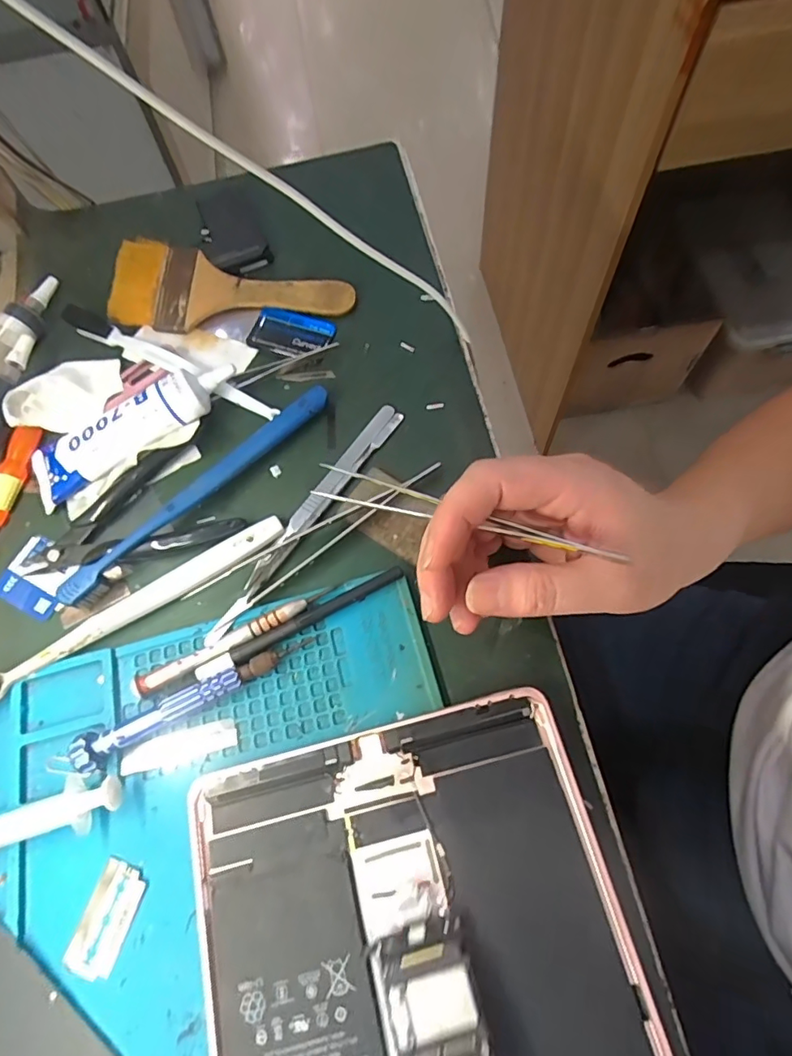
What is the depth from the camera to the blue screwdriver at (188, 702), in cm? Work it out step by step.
Edges: (54, 767), (293, 648)
Real size parallel to the image plane ≈ 13.1 cm
Size in the image = sqrt((293 - 54)^2 + (767 - 648)^2) = 267 px
Focal length ≈ 530 px
Distance from the camera = focal length * real size / size in the image = 530 * 13.1 / 267 = 26.0 cm
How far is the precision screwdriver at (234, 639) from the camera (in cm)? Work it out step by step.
Edges: (132, 690), (319, 596)
Real size parallel to the image plane ≈ 10.9 cm
Size in the image = sqrt((319 - 132)^2 + (690 - 596)^2) = 209 px
Distance from the camera = focal length * real size / size in the image = 530 * 10.9 / 209 = 27.6 cm
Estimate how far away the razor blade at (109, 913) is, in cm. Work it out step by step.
Edges: (132, 865), (79, 978)
Real size parallel to the image plane ≈ 5.5 cm
Size in the image = sqrt((132 - 79)^2 + (978 - 865)^2) = 125 px
Distance from the camera = focal length * real size / size in the image = 530 * 5.5 / 125 = 23.3 cm
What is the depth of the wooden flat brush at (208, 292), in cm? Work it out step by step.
Edges: (114, 262), (354, 307)
Real size parallel to the image plane ≈ 16.6 cm
Size in the image = sqrt((354 - 114)^2 + (307 - 262)^2) = 244 px
Distance from the camera = focal length * real size / size in the image = 530 * 16.6 / 244 = 36.1 cm
